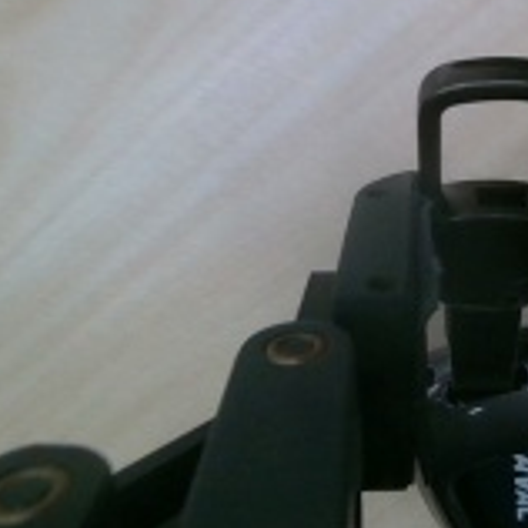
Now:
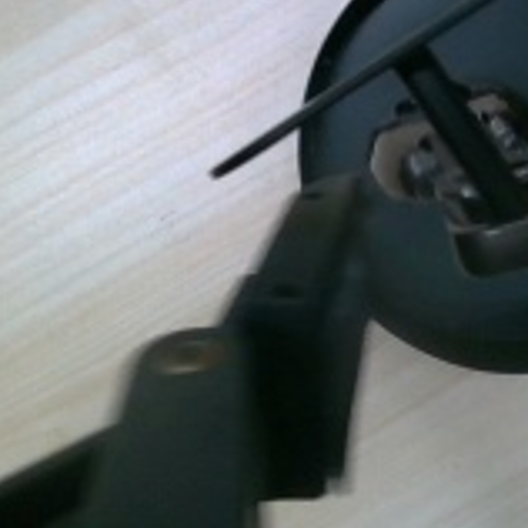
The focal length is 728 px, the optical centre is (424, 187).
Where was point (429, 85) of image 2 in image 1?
moved
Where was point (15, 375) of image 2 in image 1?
out of view
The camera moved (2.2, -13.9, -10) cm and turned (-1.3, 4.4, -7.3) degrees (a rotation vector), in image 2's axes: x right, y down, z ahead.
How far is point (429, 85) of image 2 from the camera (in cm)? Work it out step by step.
Match in image 1: it moved, so can't triangulate
Depth ≈ 12.4 cm
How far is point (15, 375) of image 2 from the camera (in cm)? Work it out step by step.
Match in image 1: out of view, so can't triangulate
Depth ≈ 26.8 cm
